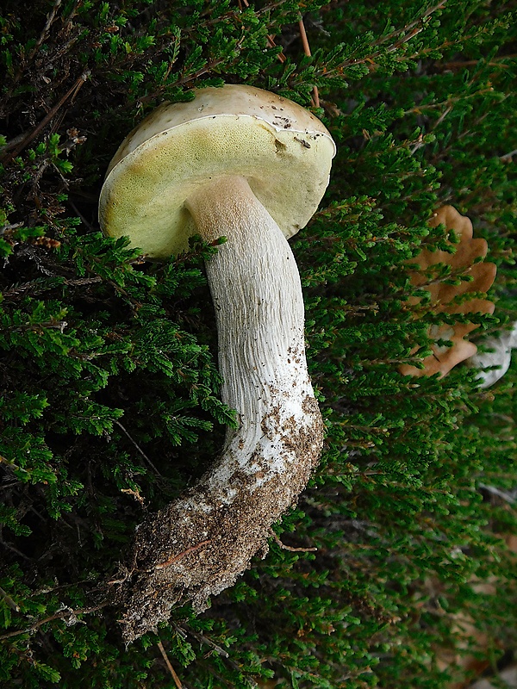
<question>Estimate how far from the lens the dry brown leaf at (x=451, y=292) is. Use centimetres. Tell me briefly.</question>
<answer>The camera is 33.5 centimeters from the dry brown leaf at (x=451, y=292).</answer>
<question>How far is the twig at (x=308, y=56) to the mushroom cap at (x=209, y=155) in centimetres? Tell me briefly.</question>
<answer>Roughly 6.6 centimeters in a straight line.</answer>
<question>Say the depth of the mushroom cap at (x=209, y=155). Use centimetres. Tell me briefly.</question>
<answer>It's about 25.0 centimeters away.</answer>
<question>Of the mushroom at (x=258, y=322) and the spot at pixel (x=505, y=441), which is a longer way from the camera? Tell me briefly.</question>
<answer>Farther: the spot at pixel (x=505, y=441)</answer>
<question>Is it more than 69 centimeters from the camera to the twig at (x=308, y=56)?</question>
<answer>No</answer>
<question>Of the spot at pixel (x=457, y=390) and the spot at pixel (x=237, y=207), is the latter farther from the camera?</question>
<answer>No</answer>
<question>From where this photo was taken, how far away is the spot at pixel (x=196, y=507) in centimetres? Tell me briefly.</question>
<answer>Around 26.2 centimeters.</answer>
<question>Next, the distance between the mushroom at (x=258, y=322) and the dry brown leaf at (x=451, y=292). Use centimetres. Tell me briefly.</question>
<answer>Roughly 11.2 centimeters.</answer>
